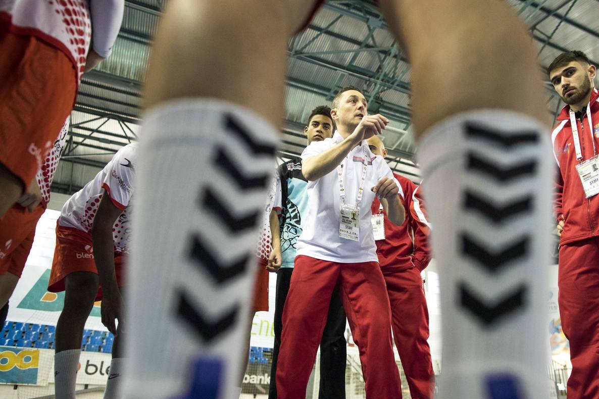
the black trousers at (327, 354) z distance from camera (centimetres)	356
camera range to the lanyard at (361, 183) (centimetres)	317
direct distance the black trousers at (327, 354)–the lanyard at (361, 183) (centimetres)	98
